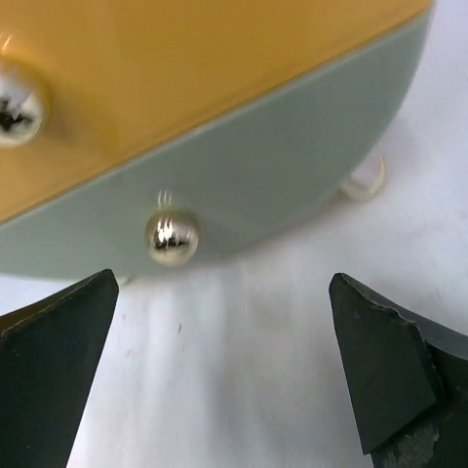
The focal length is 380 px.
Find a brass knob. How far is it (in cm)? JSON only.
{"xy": [0, 97], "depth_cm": 8.6}
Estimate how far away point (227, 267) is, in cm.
20.7
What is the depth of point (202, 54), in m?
0.091
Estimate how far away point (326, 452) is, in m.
0.147
